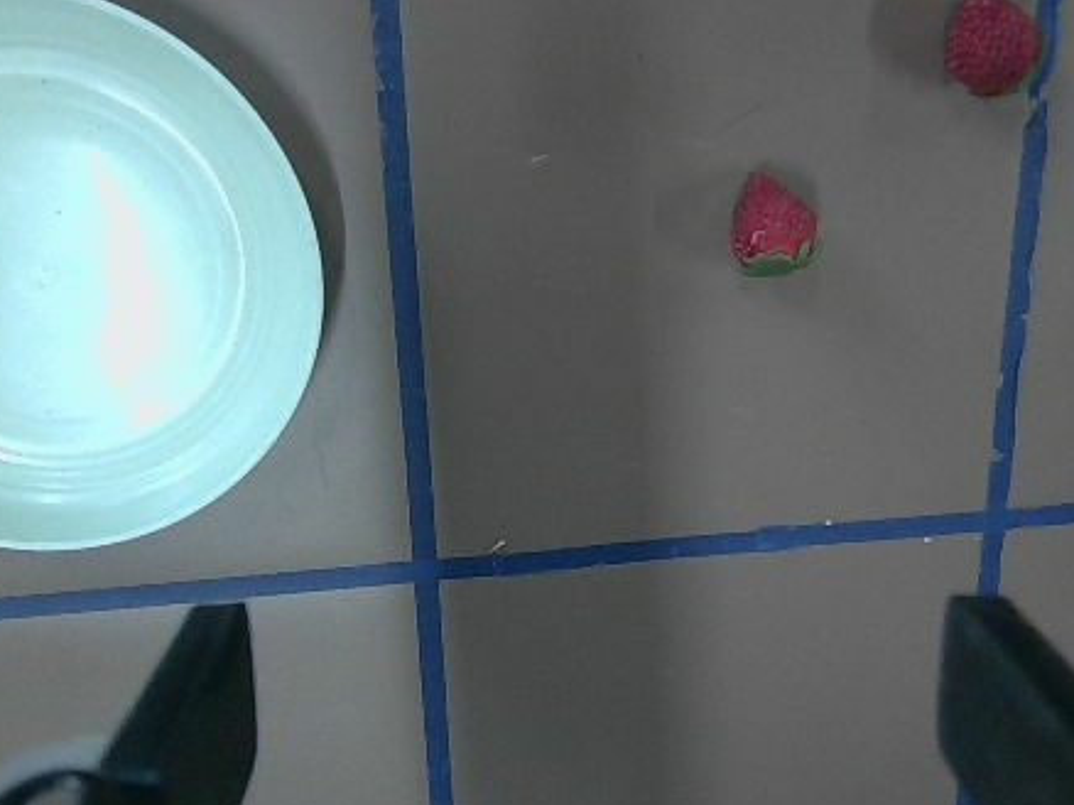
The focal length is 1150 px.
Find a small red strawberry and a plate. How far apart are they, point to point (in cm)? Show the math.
Small red strawberry: pixel (991, 42), depth ≈ 39.2 cm
Plate: pixel (15, 249), depth ≈ 40.5 cm
Difference across the image ≈ 34.6 cm
Depth difference = 40.5 − 39.2 = 1.3 cm
Distance = √(difference across the image² + depth difference²) = √(34.6² + 1.3²) = 34.6 cm
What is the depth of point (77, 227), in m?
0.405
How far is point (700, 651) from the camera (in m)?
0.490
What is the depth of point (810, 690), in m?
0.501
